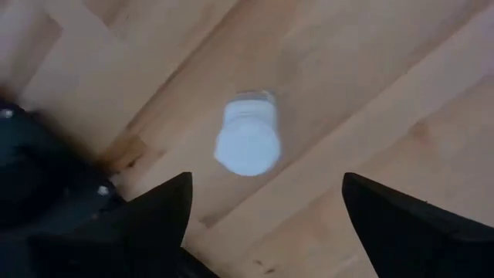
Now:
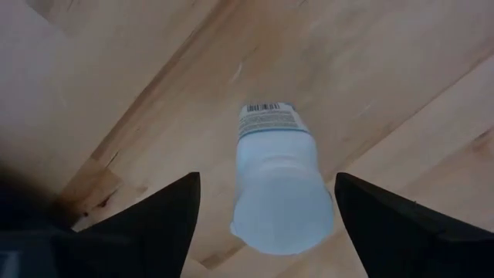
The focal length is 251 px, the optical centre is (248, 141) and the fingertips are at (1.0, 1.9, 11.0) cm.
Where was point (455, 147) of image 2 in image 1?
[398, 133]
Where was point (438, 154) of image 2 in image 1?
[385, 139]
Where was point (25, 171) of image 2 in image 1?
[80, 135]
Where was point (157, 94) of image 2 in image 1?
[172, 86]
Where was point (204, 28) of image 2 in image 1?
[210, 38]
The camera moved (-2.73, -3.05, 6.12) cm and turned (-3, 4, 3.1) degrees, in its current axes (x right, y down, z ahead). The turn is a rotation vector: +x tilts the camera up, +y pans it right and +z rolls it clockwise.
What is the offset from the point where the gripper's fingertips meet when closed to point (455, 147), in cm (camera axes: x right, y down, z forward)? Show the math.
Match in image 1: (398, 133)
Lens distortion: small
Corrected for the turn = (398, 133) rotated by (3, -4, -3.1) degrees = (375, 113)
Parallax in x = 375 - 455 = -80 px
Pixels from centre = 375 - 248 = 127 px
Depth = (focal length × move right - pixels from centre × move ahead) / parallax = (251 × (-2.73) - 127 × 6.12) / (-80) = (-685.23 - 777.24) / (-80) = -1462.47 / (-80) = 18.3 cm
Right of the camera ≈ 15.4 cm
Down from the camera ≈ 0.4 cm
Offset = (right, down, depth) - fingertips = (15.4, 0.4, 18.3) - (1.0, 1.9, 11.0) = (14.4, -1.5, 7.3) cm
If I closed now, would that point be between the fingertips? no
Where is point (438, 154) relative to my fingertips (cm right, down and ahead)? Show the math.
Match in image 1: (385, 139)
Lens distortion: small
Corrected for the turn = (385, 139) rotated by (3, -4, -3.1) degrees = (363, 119)
Parallax in x = 363 - 438 = -75 px
Pixels from centre = 363 - 248 = 115 px
Depth = (focal length × move right - pixels from centre × move ahead) / parallax = (251 × (-2.73) - 115 × 6.12) / (-75) = (-685.23 - 703.8) / (-75) = -1389.03 / (-75) = 18.5 cm
Right of the camera ≈ 14.2 cm
Down from the camera ≈ 1.0 cm
Offset = (right, down, depth) - fingertips = (14.2, 1.0, 18.5) - (1.0, 1.9, 11.0) = (13.2, -0.9, 7.5) cm
If I closed now, would that point be between the fingertips? no
